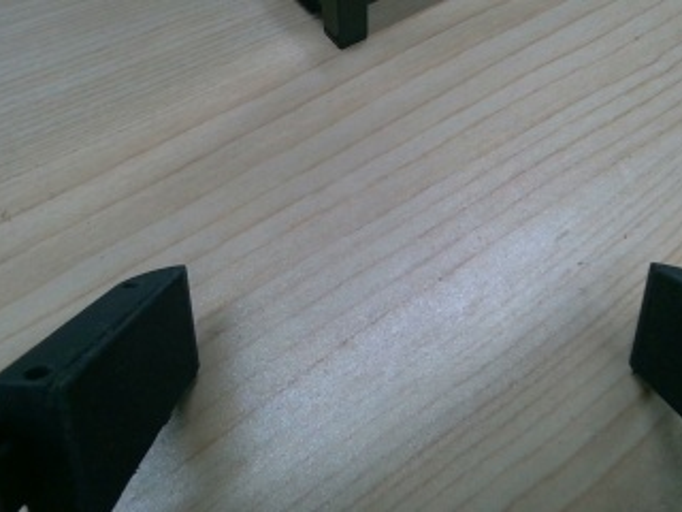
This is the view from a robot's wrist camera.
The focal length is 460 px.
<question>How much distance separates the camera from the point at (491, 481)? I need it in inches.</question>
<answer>4.2 inches from the camera.</answer>
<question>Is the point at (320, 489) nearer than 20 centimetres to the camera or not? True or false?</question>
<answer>true</answer>
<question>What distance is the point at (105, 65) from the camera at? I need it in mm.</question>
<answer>Estimated at 172 millimetres.</answer>
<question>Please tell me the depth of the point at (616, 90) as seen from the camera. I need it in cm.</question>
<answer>Roughly 15.9 centimetres from the viewpoint.</answer>
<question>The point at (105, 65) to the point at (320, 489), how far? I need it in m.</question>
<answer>Roughly 0.163 metres.</answer>
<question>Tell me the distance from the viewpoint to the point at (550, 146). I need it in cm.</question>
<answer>That's 15.0 centimetres.</answer>
